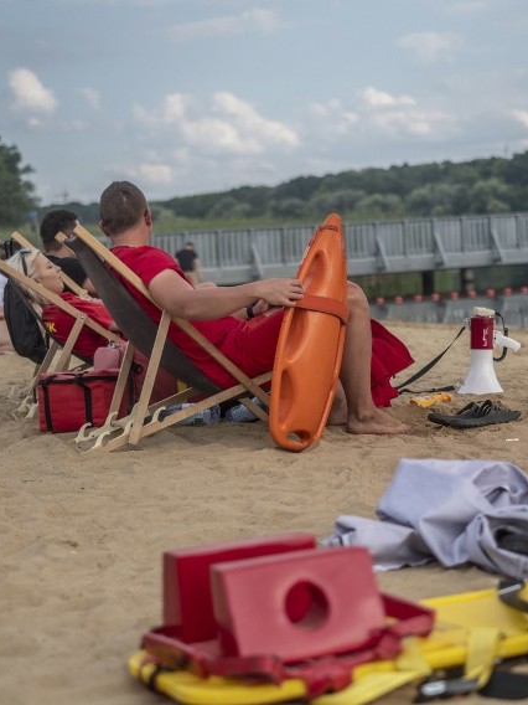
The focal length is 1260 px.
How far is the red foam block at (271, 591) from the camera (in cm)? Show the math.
Edges: (214, 619), (381, 593)
Actual size ≈ 33.8 cm
Size in pixels = √((381 - 214)² + (619 - 593)²) = 169 px
Depth = focal length × actual size / size in pixels = 1260 × 33.8 / 169 = 252.0 cm
